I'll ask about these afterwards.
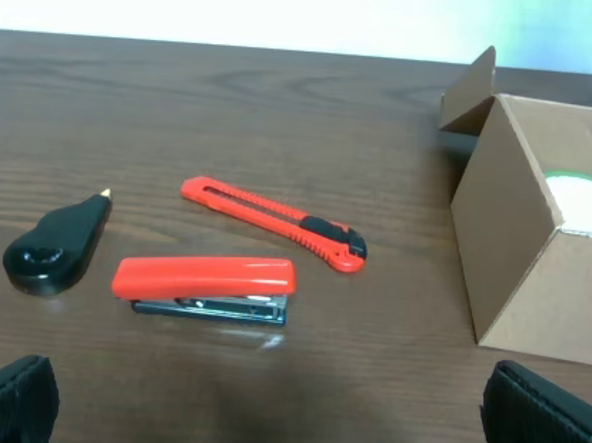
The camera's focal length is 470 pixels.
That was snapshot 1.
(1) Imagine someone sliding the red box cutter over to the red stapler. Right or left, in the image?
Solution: left
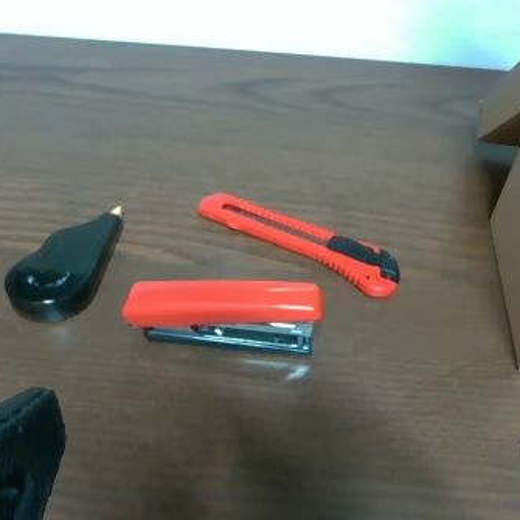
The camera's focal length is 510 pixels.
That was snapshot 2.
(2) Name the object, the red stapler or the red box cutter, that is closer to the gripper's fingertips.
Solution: the red stapler
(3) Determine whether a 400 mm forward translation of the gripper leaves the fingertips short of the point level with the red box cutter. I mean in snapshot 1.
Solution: no
